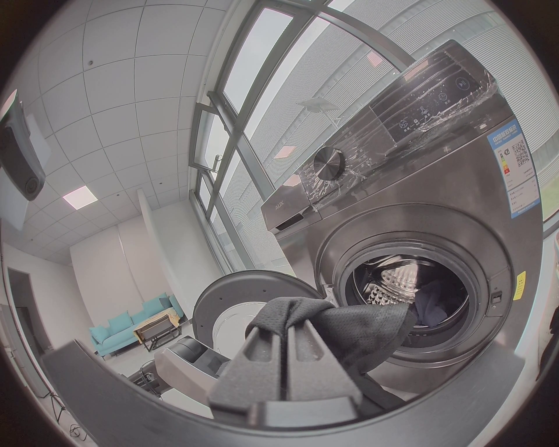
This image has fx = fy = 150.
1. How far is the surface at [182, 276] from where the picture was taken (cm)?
307.6cm, roughly.
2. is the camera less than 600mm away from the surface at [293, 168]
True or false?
False
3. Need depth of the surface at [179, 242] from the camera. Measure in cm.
About 332.3cm from the camera.
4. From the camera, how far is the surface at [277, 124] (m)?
1.266m, roughly.
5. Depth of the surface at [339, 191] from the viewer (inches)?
That's 9.9in.
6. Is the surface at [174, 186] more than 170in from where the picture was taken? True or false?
False
